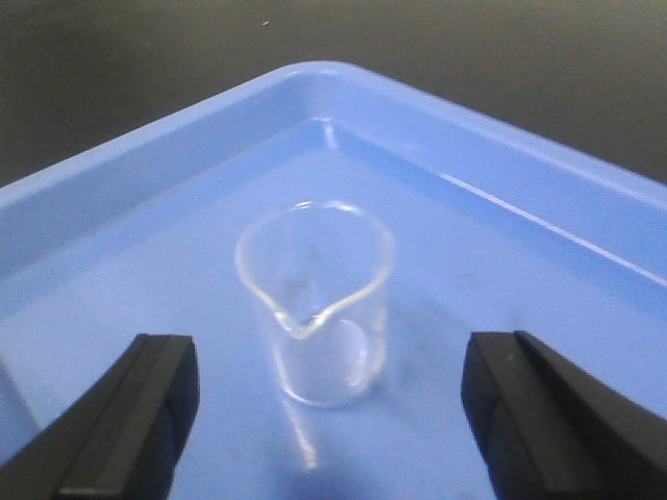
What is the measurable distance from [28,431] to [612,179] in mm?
236

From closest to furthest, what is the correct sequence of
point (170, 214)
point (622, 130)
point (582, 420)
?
point (582, 420) → point (170, 214) → point (622, 130)

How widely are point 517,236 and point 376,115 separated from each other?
0.102m

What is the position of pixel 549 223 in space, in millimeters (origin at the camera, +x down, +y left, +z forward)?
(-5, -96, 231)

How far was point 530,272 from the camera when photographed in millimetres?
218

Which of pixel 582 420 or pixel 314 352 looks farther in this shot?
pixel 314 352

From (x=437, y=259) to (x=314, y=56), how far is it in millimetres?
226

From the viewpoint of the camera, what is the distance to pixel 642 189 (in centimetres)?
21.0

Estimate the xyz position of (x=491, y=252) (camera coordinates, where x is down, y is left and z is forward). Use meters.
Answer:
(0.008, -0.069, 0.226)

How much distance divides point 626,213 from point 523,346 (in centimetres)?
13.8

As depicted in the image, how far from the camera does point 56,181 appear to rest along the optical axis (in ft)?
0.752

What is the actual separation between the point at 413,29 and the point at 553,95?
141 millimetres

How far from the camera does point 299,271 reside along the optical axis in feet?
0.725

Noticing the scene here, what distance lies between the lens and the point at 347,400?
177mm

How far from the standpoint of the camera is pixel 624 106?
0.326 meters

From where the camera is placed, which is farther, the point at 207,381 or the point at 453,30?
the point at 453,30

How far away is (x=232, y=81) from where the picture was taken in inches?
14.04

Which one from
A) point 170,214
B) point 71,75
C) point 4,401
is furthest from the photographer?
point 71,75

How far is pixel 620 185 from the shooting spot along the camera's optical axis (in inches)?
8.34

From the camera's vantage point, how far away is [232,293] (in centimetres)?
21.3

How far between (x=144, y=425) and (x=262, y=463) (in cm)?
9.2

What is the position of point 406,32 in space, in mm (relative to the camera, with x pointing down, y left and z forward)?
(-163, -60, 421)

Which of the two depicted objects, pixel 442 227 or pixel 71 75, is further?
pixel 71 75
